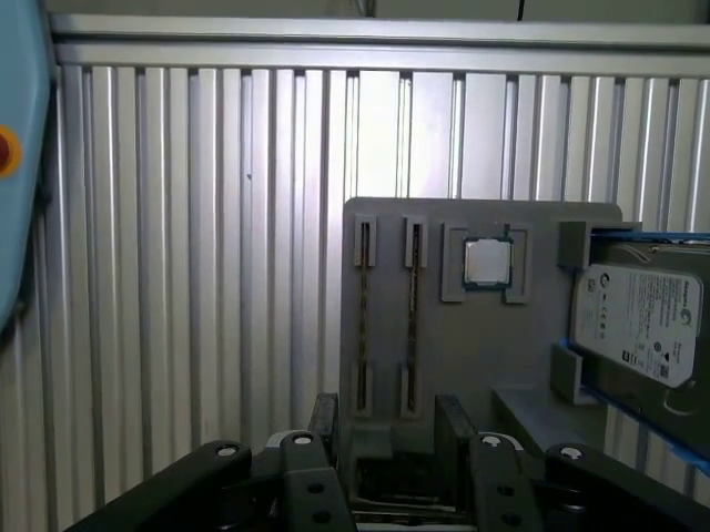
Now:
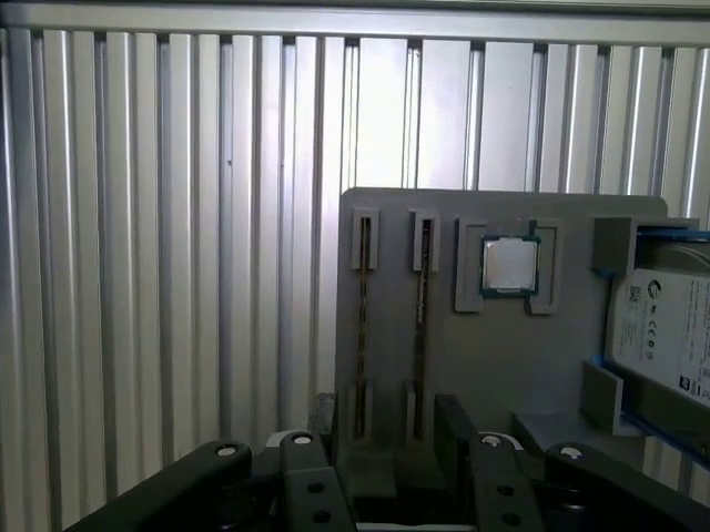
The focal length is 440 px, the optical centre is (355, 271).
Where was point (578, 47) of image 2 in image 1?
[544, 77]
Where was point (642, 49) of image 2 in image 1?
[598, 79]
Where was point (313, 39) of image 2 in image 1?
[320, 72]
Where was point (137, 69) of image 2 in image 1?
[170, 98]
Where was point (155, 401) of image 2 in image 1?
[185, 381]
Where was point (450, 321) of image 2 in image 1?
[438, 310]
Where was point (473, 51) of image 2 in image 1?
[455, 81]
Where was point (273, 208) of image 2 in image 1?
[286, 215]
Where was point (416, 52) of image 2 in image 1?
[407, 82]
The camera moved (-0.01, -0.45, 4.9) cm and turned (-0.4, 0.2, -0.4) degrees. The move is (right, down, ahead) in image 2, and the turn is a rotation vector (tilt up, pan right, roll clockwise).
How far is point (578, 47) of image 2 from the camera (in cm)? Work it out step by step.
In image 1: (544, 77)
Lens distortion: small
Corrected for the turn = (544, 77) rotated by (0.4, -0.2, 0.4) degrees = (544, 75)
Parallax in x = 544 - 578 = -34 px
Pixels from centre = 544 - 355 = 189 px
Depth = (focal length * move right - pixels from centre * move ahead) / parallax = (440 * (-0.01) - 189 * 4.9) / (-34) = (-4.4 - 926.1) / (-34) = -930.5 / (-34) = 27.4 cm
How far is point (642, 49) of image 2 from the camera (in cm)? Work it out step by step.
In image 1: (598, 79)
Lens distortion: small
Corrected for the turn = (598, 79) rotated by (0.4, -0.2, 0.4) degrees = (598, 77)
Parallax in x = 598 - 642 = -44 px
Pixels from centre = 598 - 355 = 243 px
Depth = (focal length * move right - pixels from centre * move ahead) / parallax = (440 * (-0.01) - 243 * 4.9) / (-44) = (-4.4 - 1190.7) / (-44) = -1195.1 / (-44) = 27.2 cm
